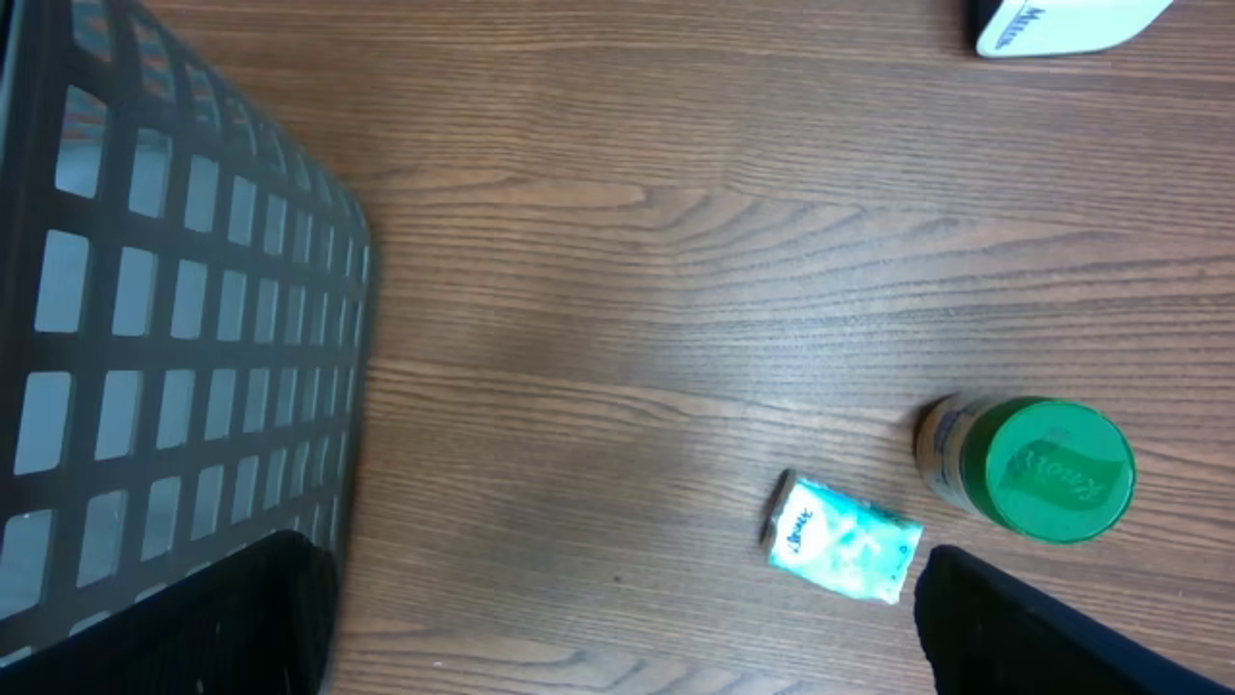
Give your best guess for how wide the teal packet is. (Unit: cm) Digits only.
5.1

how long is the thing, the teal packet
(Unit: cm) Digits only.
7.8

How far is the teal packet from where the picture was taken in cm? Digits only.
34.3

